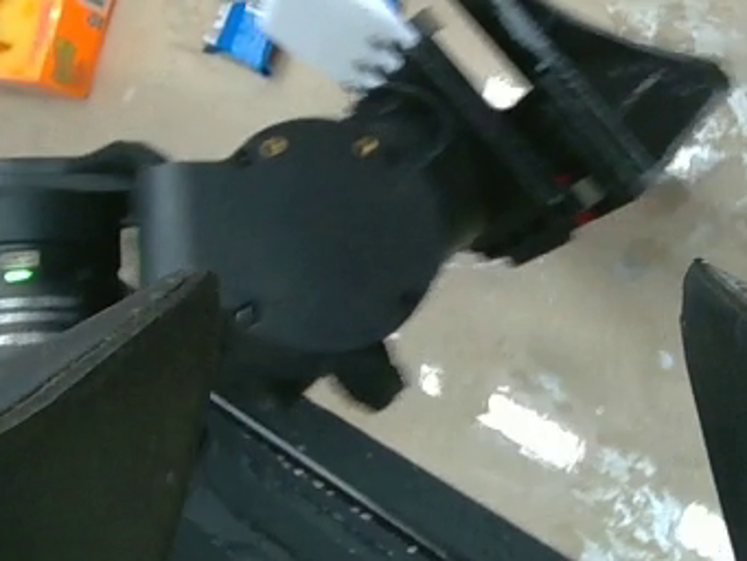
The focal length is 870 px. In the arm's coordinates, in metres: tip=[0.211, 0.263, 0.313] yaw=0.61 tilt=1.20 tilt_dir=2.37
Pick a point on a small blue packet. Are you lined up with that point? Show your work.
Small blue packet: at (242, 40)
Spot straight below the gripper: (727, 376)
Offset right in the picture ≈ -0.274 m
Offset up in the picture ≈ 0.212 m
Picture right, in the arm's axes = (cos(yaw), sin(yaw)) = (cos(0.61), sin(0.61)) = (0.820, 0.573)
Picture up, in the arm's axes = (-sin(yaw), cos(yaw)) = (-0.573, 0.820)
Move = offset right × picture right + offset up × picture up = -0.274 × (0.820, 0.573) + 0.212 × (-0.573, 0.820) = (-0.346, 0.017) m
New position = tip + move = (0.211, 0.263) + (-0.346, 0.017) = (-0.135, 0.280) m
Distance to move = √((-0.346)² + 0.017²) = 0.346 m
Lined up (within 0.02 m)? 0.346 ≥ 0.02, so no
